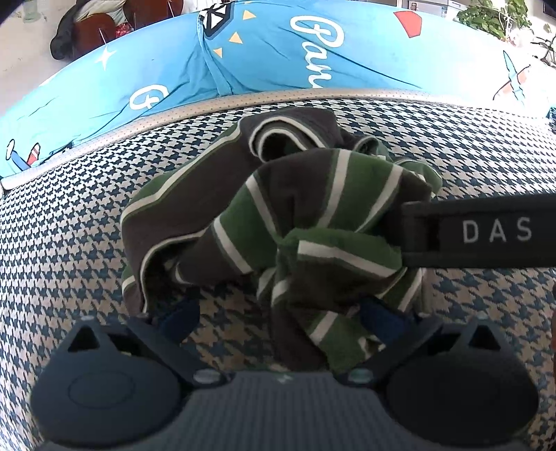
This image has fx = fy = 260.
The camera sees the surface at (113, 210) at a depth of 25 cm.
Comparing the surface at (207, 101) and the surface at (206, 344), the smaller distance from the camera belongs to the surface at (206, 344).
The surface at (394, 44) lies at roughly 32 cm from the camera.
